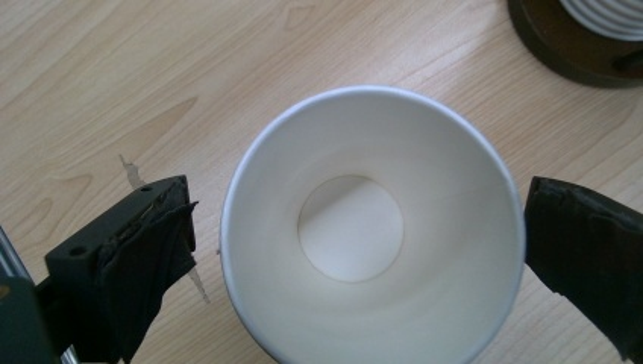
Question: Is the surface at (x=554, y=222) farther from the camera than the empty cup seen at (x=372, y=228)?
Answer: no

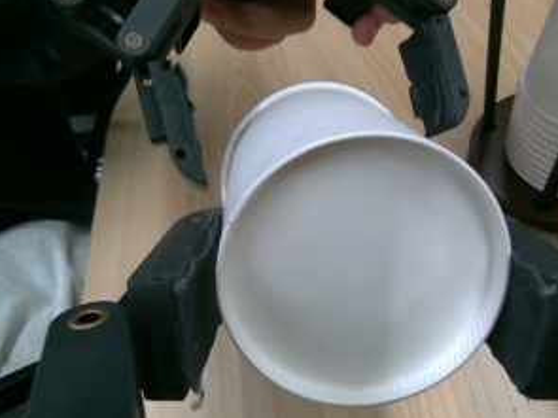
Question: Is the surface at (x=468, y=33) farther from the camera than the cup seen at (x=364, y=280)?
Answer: yes

